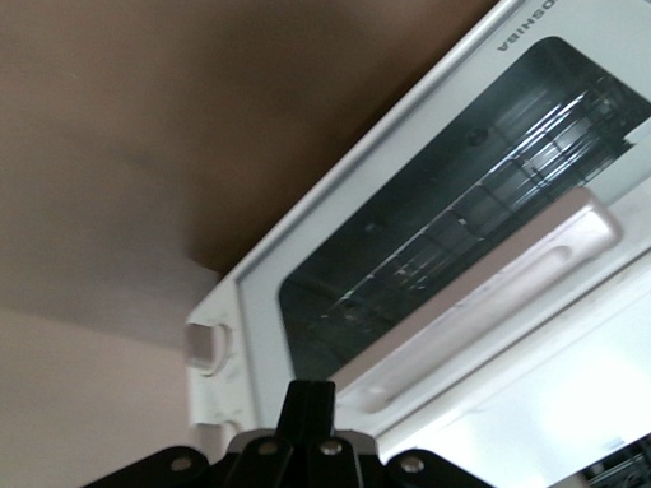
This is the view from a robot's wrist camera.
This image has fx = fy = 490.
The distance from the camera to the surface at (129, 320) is 42.7 cm.
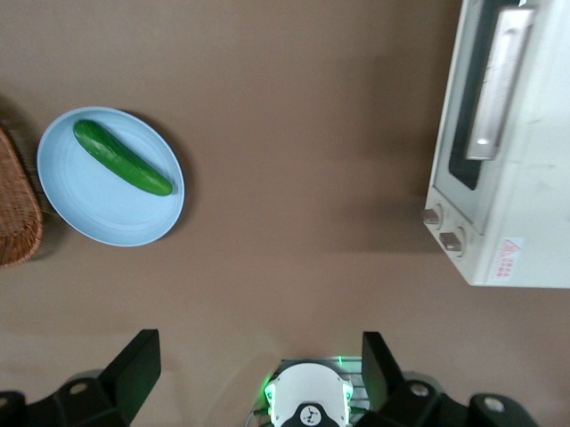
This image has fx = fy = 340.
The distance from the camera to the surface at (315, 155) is 53.4 cm.
